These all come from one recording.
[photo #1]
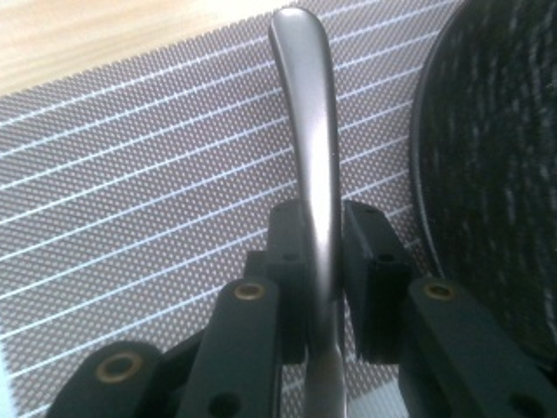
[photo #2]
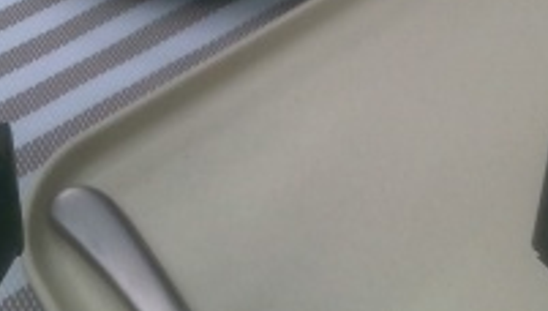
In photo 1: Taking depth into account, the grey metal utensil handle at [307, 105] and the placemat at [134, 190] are 7.5 centimeters apart.
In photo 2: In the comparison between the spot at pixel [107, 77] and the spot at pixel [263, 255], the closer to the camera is the spot at pixel [263, 255].
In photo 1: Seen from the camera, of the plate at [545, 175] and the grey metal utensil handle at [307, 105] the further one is the plate.
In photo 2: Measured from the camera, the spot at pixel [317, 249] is 18.0 centimeters away.
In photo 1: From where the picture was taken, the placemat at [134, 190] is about 13.7 centimeters away.
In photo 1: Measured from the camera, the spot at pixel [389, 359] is 8.0 centimeters away.
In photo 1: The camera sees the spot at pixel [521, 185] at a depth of 12.8 centimeters.
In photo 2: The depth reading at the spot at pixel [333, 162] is 19.5 centimeters.
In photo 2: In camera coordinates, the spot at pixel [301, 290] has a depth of 17.3 centimeters.
